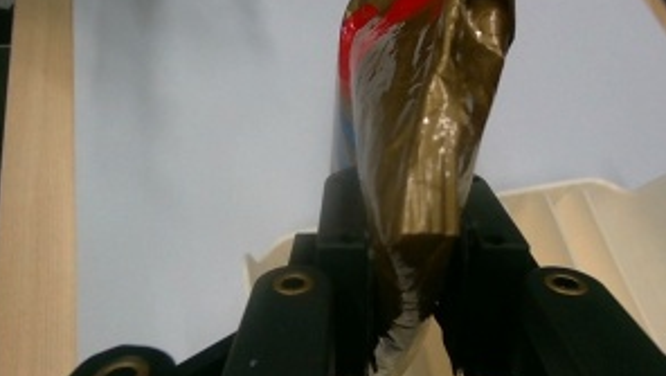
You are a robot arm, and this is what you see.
- the spot at (455,37) distance from the foil packet at (426,95): 1.0 cm.
- the spot at (507,260) vs the spot at (606,12) farther: The spot at (606,12).
- proximity winner the spot at (167,291) vs the foil packet at (426,95): The foil packet at (426,95).
